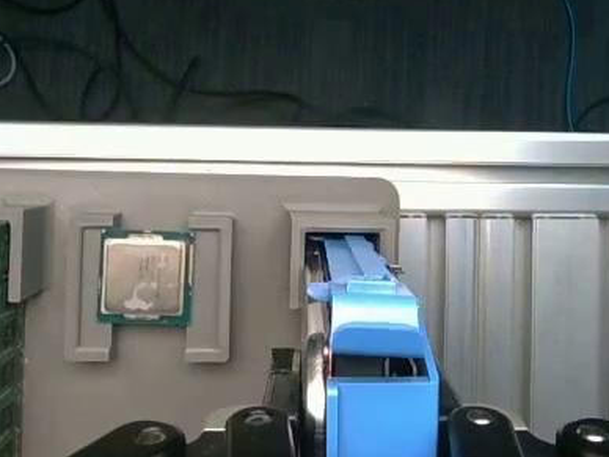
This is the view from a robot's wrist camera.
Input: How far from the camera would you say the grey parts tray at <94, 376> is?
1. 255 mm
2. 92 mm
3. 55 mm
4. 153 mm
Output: 1
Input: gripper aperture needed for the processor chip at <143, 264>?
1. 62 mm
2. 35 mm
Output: 2
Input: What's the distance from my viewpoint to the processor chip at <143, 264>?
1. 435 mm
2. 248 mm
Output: 2
